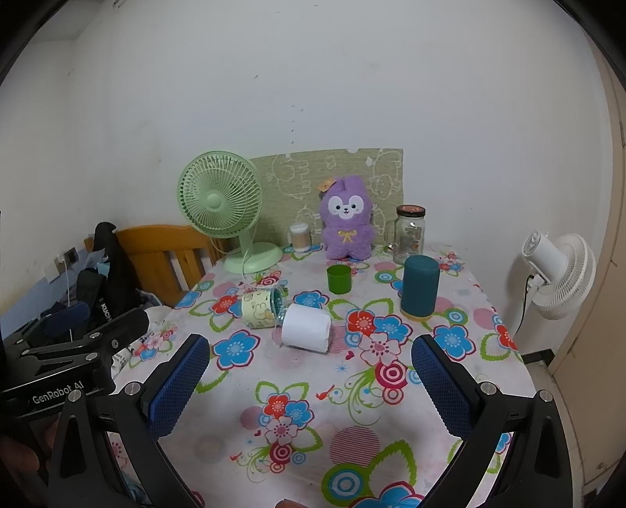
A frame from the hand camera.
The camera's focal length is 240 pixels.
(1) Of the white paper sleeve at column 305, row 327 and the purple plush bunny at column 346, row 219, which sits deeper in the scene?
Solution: The purple plush bunny.
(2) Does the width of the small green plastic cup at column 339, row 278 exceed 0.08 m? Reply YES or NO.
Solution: NO.
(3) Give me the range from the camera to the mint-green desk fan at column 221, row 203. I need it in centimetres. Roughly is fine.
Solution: 50 cm.
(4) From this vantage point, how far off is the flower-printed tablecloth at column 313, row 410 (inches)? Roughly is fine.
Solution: 11 in.
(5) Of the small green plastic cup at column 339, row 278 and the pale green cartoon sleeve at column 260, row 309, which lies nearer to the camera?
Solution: The pale green cartoon sleeve.
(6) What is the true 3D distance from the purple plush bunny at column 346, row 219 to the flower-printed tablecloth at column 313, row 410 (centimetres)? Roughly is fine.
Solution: 45 cm.
